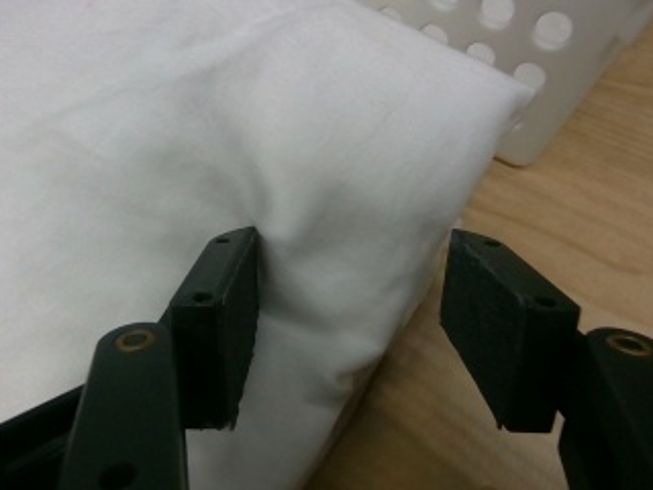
<question>How far is the spot at pixel <623, 88> from where the picture was taken?</question>
<answer>About 17.8 cm.</answer>
<question>How far is the spot at pixel <611, 270> from where the picture was taken?</question>
<answer>About 14.2 cm.</answer>
<question>How far is the spot at pixel <523, 229> from where the picture was taken?</question>
<answer>About 14.9 cm.</answer>
